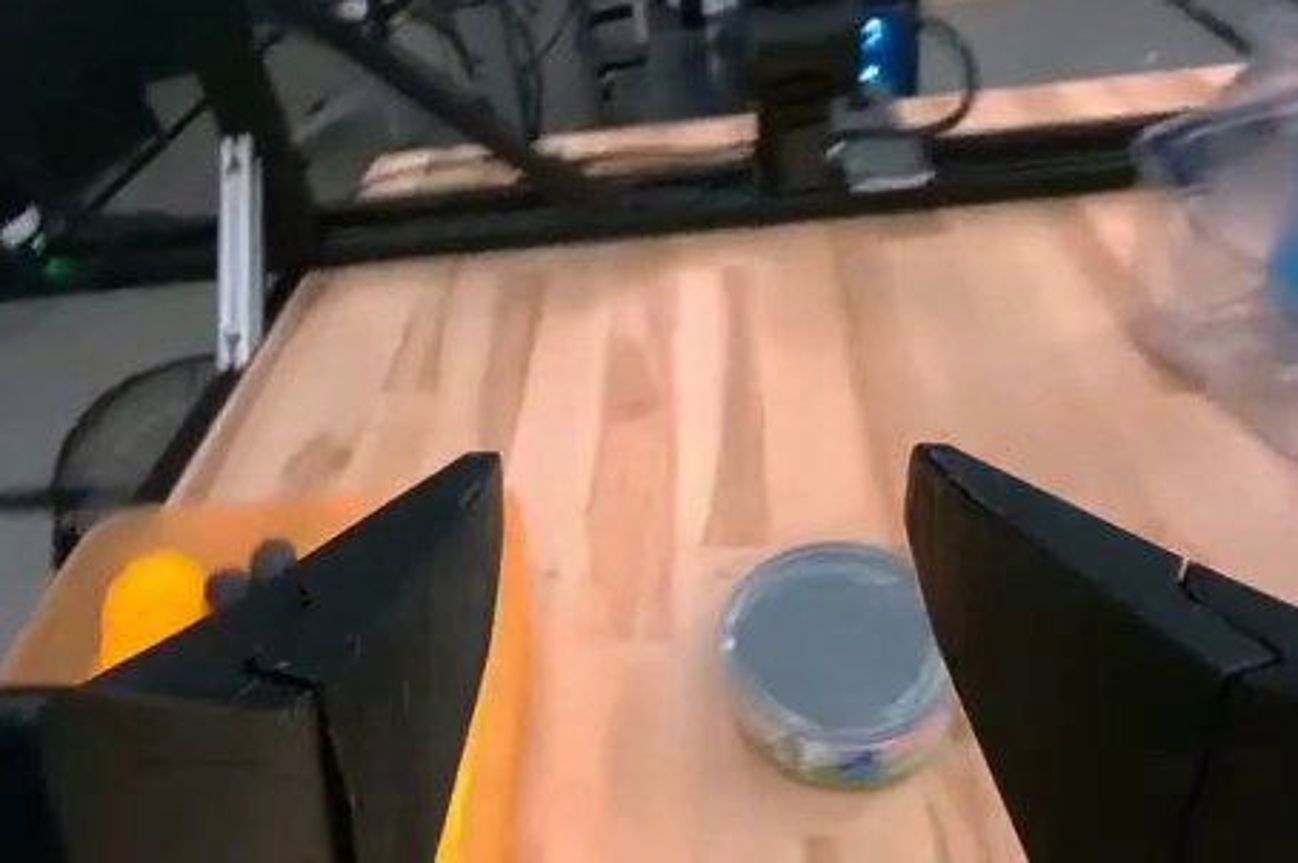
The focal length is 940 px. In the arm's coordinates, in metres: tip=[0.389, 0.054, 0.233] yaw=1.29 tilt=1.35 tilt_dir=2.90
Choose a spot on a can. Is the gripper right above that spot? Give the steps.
Can: at (836, 658)
Spot straight below the gripper: below the picture
Offset right in the picture ≈ 0.022 m
Offset up in the picture ≈ 0.133 m
Picture right, in the arm's axes = (cos(yaw), sin(yaw)) = (cos(1.29), sin(1.29)) = (0.277, 0.961)
Picture up, in the arm's axes = (-sin(yaw), cos(yaw)) = (-0.961, 0.277)
Move = offset right × picture right + offset up × picture up = 0.022 × (0.277, 0.961) + 0.133 × (-0.961, 0.277) = (-0.122, 0.058) m
Goal = tip + move = (0.389, 0.054) + (-0.122, 0.058) = (0.267, 0.112) m
Distance to move = √((-0.122)² + 0.058²) = 0.135 m
Lined up (within 0.02 m)? 0.135 ≥ 0.02, so no
